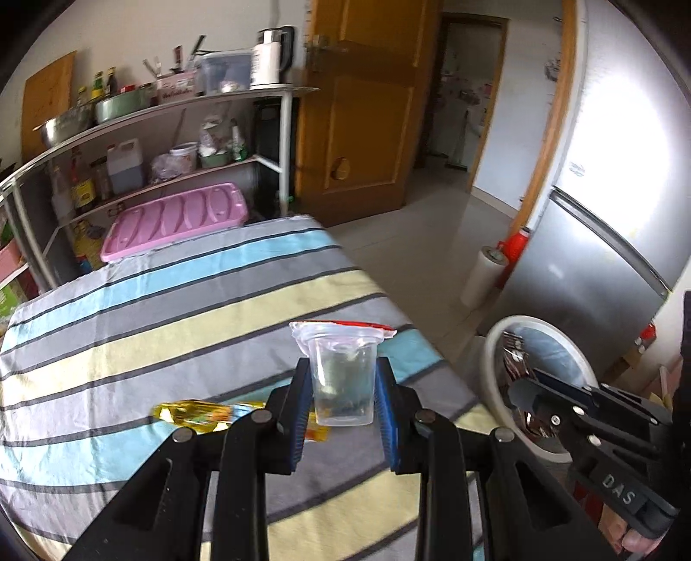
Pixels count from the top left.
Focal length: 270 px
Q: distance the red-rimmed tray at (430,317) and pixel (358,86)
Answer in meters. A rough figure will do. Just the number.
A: red-rimmed tray not visible
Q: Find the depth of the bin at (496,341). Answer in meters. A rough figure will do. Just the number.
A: 0.32
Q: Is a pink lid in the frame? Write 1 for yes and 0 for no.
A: 1
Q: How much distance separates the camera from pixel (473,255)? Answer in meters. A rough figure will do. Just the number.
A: 1.41
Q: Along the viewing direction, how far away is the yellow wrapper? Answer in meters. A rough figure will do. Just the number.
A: 0.16
